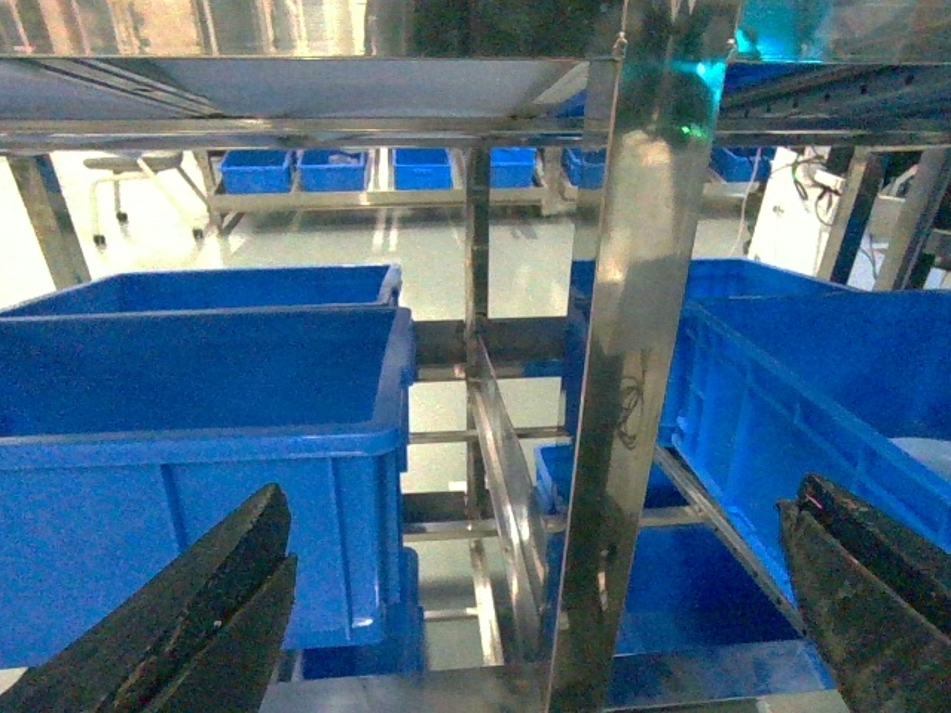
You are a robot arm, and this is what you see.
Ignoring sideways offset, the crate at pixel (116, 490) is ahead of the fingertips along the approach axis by 7.8 in.
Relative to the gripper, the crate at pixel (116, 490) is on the left.
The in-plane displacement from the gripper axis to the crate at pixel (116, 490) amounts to 9.1 in to the left and 6.9 in down.
